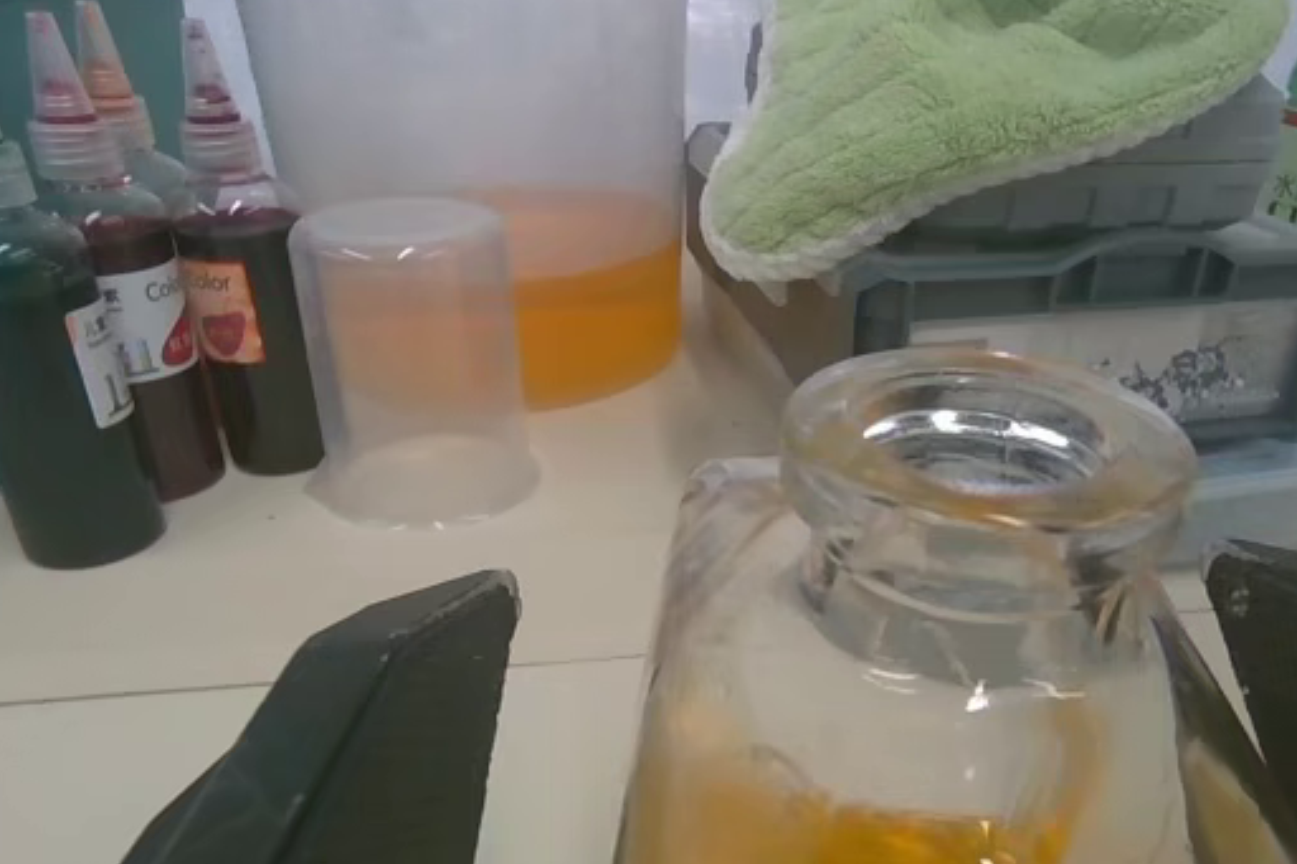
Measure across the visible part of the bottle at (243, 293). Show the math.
Actual size ≈ 12.5 cm
Edges: (219, 63), (263, 471)
Apparent size = √((263 − 219)² + (471 − 63)²) = 410 px
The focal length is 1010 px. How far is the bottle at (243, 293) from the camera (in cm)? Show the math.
Depth = focal length × actual size ÷ apparent size = 1010 × 12.5 ÷ 410 = 30.8 cm
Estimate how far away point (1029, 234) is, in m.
0.271
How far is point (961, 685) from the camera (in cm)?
9.0
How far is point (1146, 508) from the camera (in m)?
0.089
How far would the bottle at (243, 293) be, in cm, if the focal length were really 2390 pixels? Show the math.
Depth = focal length × actual size ÷ apparent size = 2390 × 12.5 ÷ 410 = 72.9 cm
